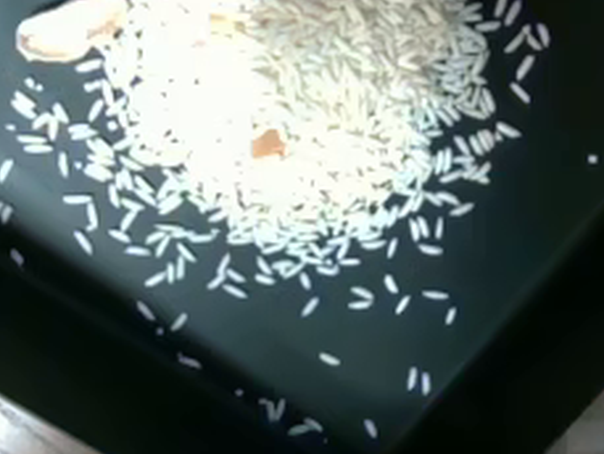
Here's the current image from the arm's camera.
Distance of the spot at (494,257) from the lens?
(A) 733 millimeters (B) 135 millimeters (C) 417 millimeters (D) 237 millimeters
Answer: D
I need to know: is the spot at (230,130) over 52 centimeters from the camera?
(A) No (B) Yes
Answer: A
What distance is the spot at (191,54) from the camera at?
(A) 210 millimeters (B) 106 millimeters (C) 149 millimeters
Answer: A
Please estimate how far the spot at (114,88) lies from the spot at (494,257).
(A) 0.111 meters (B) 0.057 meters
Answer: A
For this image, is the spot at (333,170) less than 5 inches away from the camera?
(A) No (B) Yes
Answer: A
